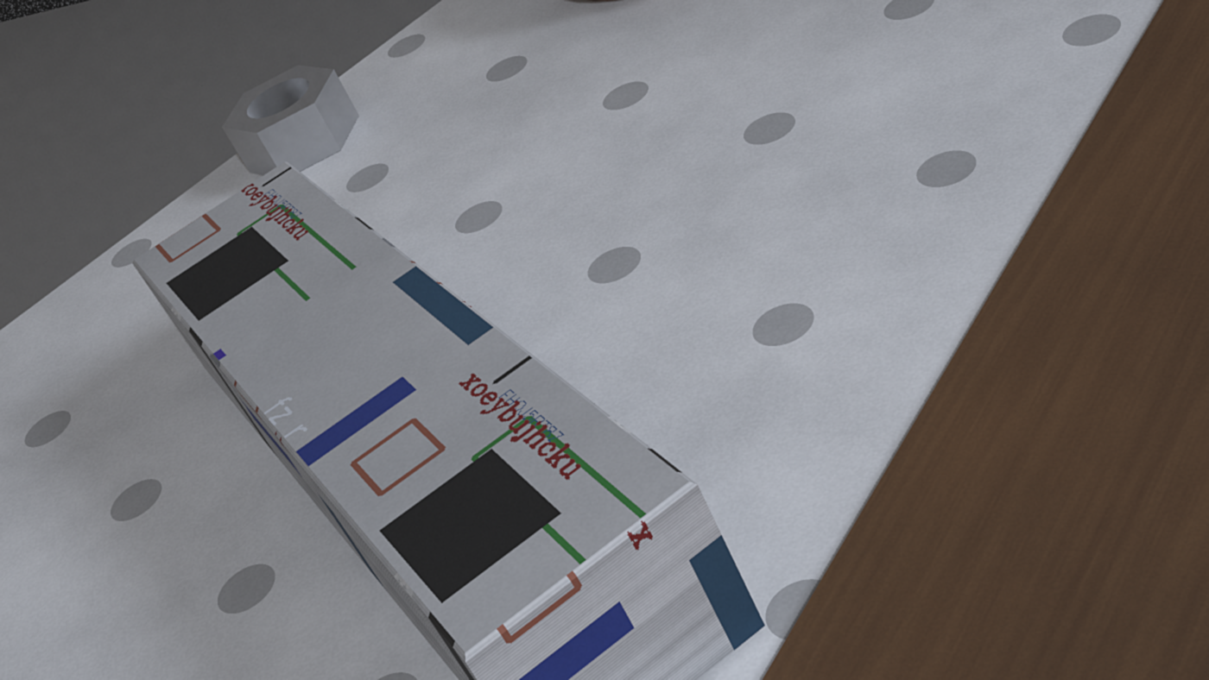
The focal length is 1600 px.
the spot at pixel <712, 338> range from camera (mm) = 332
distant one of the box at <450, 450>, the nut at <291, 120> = nut
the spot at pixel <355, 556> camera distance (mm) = 322
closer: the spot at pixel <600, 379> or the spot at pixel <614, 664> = spot at pixel <614, 664>
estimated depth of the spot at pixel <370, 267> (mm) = 334
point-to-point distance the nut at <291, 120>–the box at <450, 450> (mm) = 210
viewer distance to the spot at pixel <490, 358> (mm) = 292
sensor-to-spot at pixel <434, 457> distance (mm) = 275
